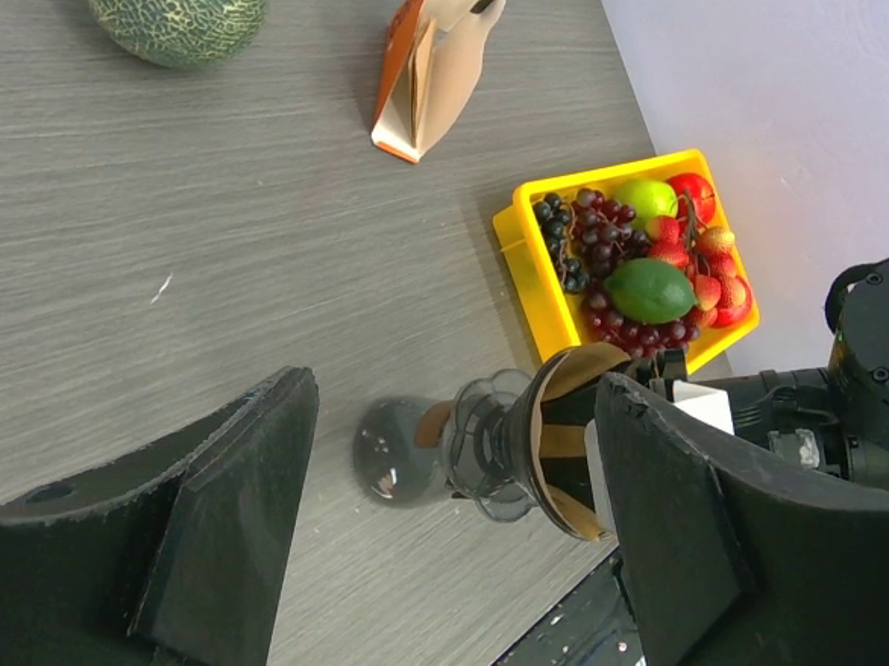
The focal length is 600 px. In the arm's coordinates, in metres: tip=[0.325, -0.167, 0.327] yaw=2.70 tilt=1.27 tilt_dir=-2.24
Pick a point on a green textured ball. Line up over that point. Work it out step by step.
Green textured ball: pixel (181, 2)
Where the gripper would land: (174, 453)
Error right in the picture ≈ -0.054 m
Error up in the picture ≈ 0.255 m
Picture right, in the arm's axes = (cos(yaw), sin(yaw)) = (cos(2.70), sin(2.70)) = (-0.904, 0.427)
Picture up, in the arm's axes = (-sin(yaw), cos(yaw)) = (-0.427, -0.904)
Move = error right × picture right + error up × picture up = -0.054 × (-0.904, 0.427) + 0.255 × (-0.427, -0.904) = (-0.060, -0.254) m
Goal = tip + move = (0.325, -0.167) + (-0.060, -0.254) = (0.265, -0.421) m
Distance to move = √((-0.060)² + (-0.254)²) = 0.261 m
Lined up already (within 0.02 m)? 0.261 ≥ 0.02, so no
